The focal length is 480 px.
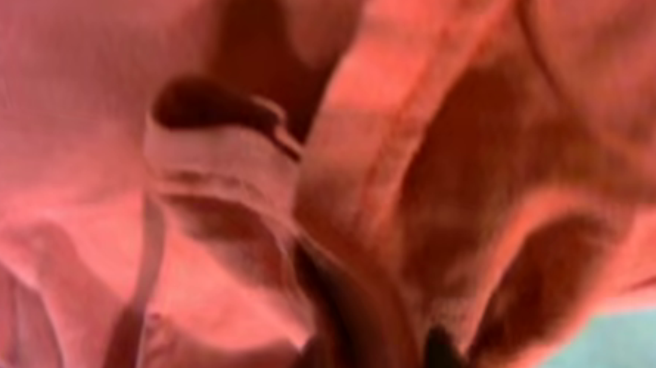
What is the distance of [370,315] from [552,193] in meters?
0.044

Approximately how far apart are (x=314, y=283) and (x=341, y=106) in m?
0.037

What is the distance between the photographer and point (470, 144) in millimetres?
95

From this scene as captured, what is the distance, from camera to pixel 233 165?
97 mm

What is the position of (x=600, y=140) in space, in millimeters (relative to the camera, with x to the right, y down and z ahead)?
(54, -9, 89)

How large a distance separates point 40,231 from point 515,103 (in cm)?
10.9

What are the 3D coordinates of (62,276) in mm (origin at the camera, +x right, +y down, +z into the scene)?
(-63, 22, 123)

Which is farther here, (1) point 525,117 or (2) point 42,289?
(2) point 42,289

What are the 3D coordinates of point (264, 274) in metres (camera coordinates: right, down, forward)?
(-0.014, 0.020, 0.107)

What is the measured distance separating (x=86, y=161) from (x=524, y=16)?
0.310 feet

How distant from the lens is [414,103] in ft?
0.296

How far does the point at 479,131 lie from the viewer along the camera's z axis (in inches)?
3.70

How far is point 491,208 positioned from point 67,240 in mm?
98

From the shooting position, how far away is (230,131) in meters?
0.095

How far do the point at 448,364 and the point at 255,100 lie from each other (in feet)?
0.198

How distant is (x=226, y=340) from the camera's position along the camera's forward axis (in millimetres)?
135

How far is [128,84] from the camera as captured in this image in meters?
0.101

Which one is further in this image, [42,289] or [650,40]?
[42,289]

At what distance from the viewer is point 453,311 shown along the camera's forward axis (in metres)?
0.099

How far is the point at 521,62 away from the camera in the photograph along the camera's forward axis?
0.089 meters
